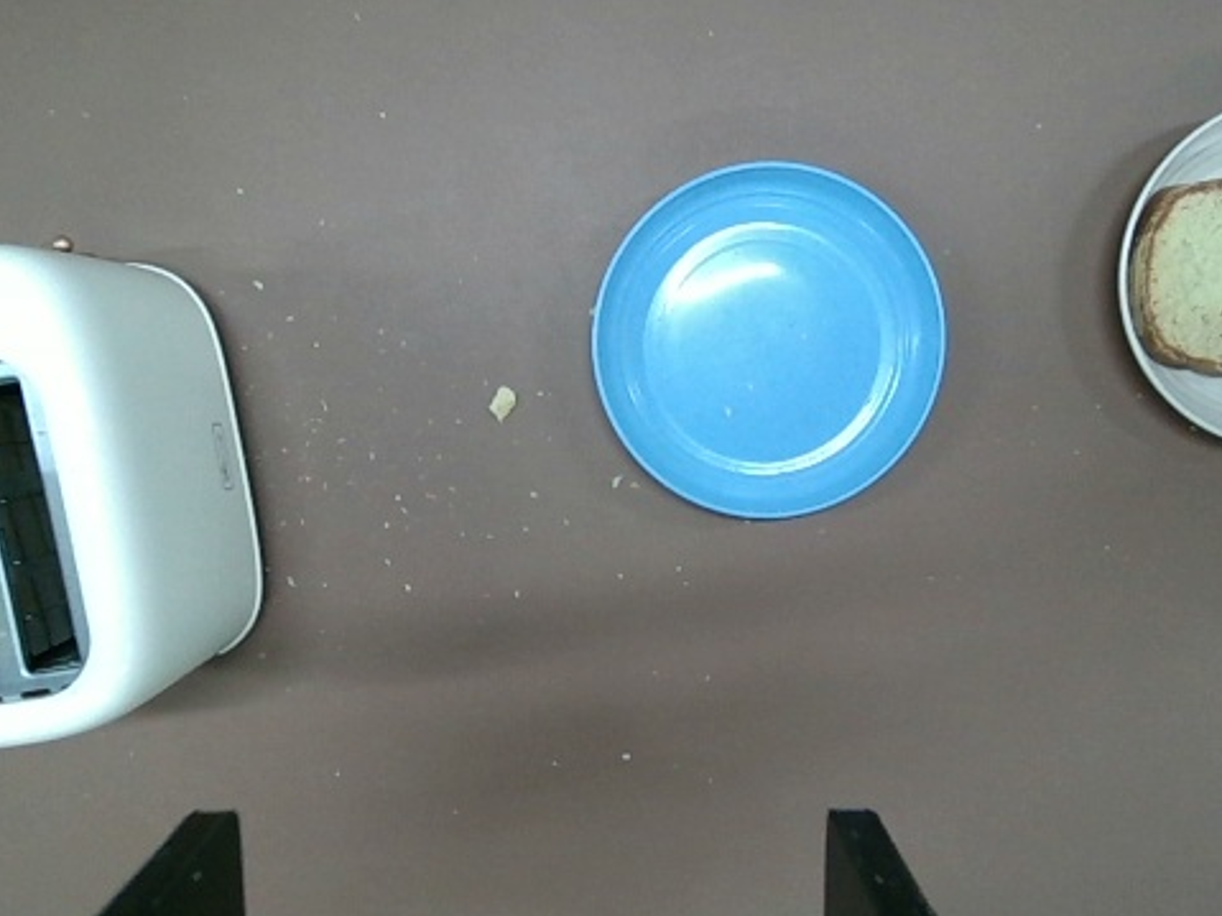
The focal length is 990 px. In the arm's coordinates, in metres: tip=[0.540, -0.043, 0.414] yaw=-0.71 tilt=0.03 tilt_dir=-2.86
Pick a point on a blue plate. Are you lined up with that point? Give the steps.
Blue plate: at (771, 307)
Spot straight below the gripper: (596, 480)
Error right in the picture ≈ 0.102 m
Error up in the picture ≈ 0.099 m
Picture right, in the arm's axes = (cos(yaw), sin(yaw)) = (cos(-0.71), sin(-0.71)) = (0.758, -0.652)
Picture up, in the arm's axes = (-sin(yaw), cos(yaw)) = (0.652, 0.758)
Move = error right × picture right + error up × picture up = 0.102 × (0.758, -0.652) + 0.099 × (0.652, 0.758) = (0.142, 0.009) m
Target = tip + move = (0.540, -0.043) + (0.142, 0.009) = (0.682, -0.034) m
Distance to move = √(0.142² + 0.009²) = 0.142 m
Lined up (within 0.02 m)? 0.142 ≥ 0.02, so no
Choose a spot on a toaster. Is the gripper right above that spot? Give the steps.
Toaster: at (62, 371)
Spot straight below the gripper: (596, 480)
Error right in the picture ≈ -0.224 m
Error up in the picture ≈ 0.074 m
Picture right, in the arm's axes = (cos(yaw), sin(yaw)) = (cos(-0.71), sin(-0.71)) = (0.758, -0.652)
Picture up, in the arm's axes = (-sin(yaw), cos(yaw)) = (0.652, 0.758)
Move = error right × picture right + error up × picture up = -0.224 × (0.758, -0.652) + 0.074 × (0.652, 0.758) = (-0.122, 0.202) m
Target = tip + move = (0.540, -0.043) + (-0.122, 0.202) = (0.418, 0.159) m
Distance to move = √((-0.122)² + 0.202²) = 0.236 m
Lined up (within 0.02 m)? 0.236 ≥ 0.02, so no
